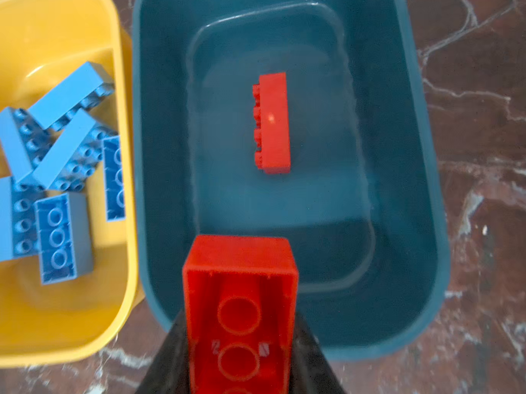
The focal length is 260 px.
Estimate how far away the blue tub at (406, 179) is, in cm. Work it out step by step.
True size ≈ 16.6 cm
Opposite edges: (134, 153), (433, 146)
Apparent size = √((433 − 134)² + (153 − 146)²) = 299 px
Distance = focal length × true size / apparent size = 260 × 16.6 / 299 = 14.4 cm
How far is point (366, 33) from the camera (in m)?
0.180
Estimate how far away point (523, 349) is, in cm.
17.0
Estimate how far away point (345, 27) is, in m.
0.205
